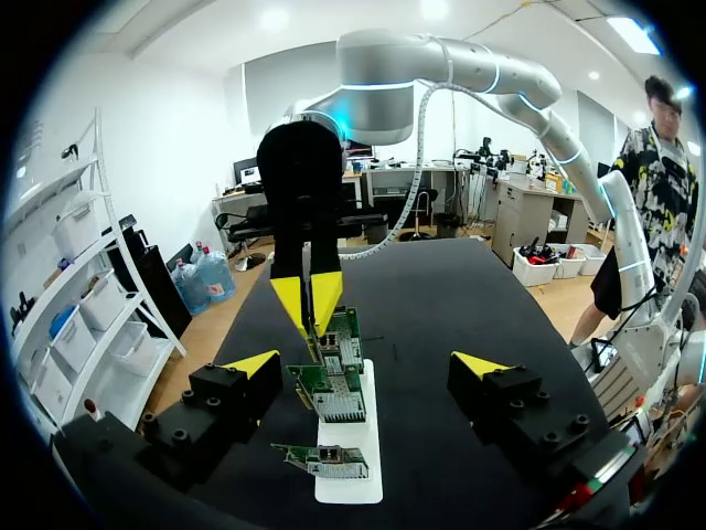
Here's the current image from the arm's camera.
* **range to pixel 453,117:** 2.30 m
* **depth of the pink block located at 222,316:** Not in the image
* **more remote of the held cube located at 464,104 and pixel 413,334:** No held cube in this image
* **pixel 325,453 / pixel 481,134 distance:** 3.31 m
